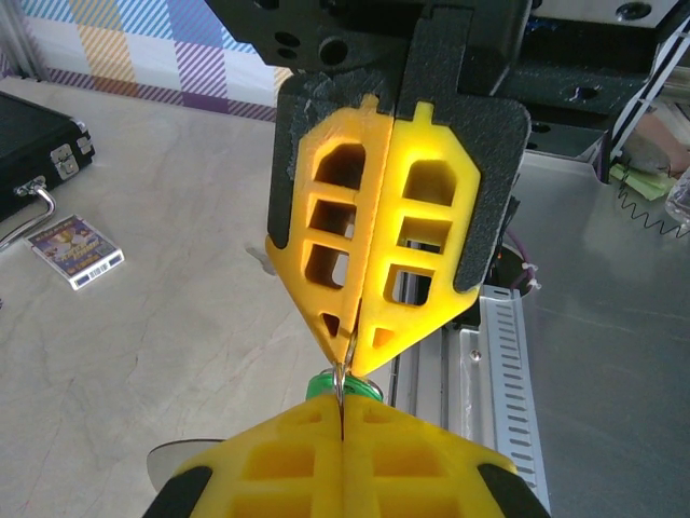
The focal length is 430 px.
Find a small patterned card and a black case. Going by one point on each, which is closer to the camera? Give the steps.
Small patterned card: pixel (70, 245), depth ≈ 45.4 cm
Black case: pixel (46, 145), depth ≈ 50.1 cm
Compare the depths: 45.4 < 50.1
Closer: small patterned card
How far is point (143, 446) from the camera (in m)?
0.34
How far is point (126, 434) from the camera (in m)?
0.35
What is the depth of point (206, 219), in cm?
52.9
